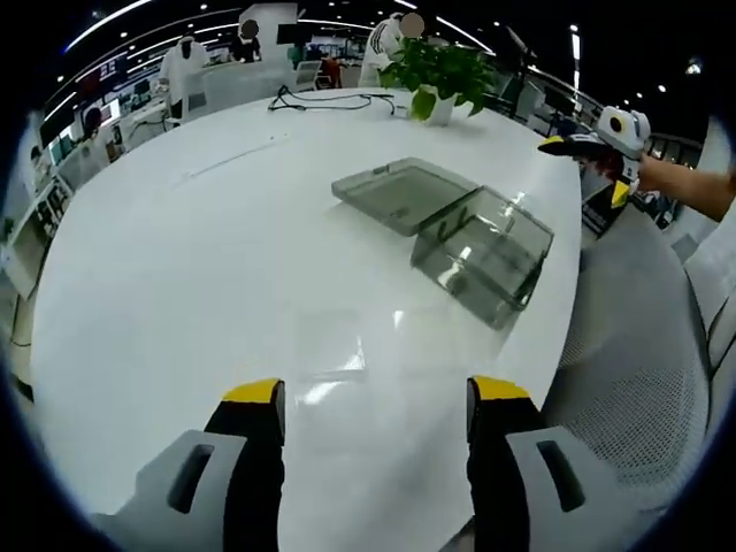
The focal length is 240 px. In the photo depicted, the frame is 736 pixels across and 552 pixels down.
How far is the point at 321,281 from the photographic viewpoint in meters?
0.212

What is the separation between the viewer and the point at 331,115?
1.841ft

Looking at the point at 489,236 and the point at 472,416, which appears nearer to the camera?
the point at 472,416

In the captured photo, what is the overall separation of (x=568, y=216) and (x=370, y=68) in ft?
4.732

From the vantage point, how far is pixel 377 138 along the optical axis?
1.507 ft

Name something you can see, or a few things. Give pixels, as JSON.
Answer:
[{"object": "clear divider sheet", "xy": [340, 345]}]

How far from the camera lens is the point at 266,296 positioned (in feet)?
0.638

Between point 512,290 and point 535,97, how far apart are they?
5.642 m

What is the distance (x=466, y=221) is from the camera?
0.293 meters

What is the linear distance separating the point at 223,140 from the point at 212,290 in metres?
0.445

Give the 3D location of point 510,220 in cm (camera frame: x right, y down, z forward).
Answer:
(18.0, -7.2, 27.7)

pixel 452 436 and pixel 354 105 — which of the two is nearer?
pixel 452 436

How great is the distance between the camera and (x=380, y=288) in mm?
215

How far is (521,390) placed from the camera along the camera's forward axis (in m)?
0.083

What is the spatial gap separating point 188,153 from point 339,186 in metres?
0.444

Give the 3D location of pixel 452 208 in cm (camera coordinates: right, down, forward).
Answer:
(8.8, -7.3, 25.0)

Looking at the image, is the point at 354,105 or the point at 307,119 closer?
the point at 307,119

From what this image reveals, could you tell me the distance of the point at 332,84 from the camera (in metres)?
3.026
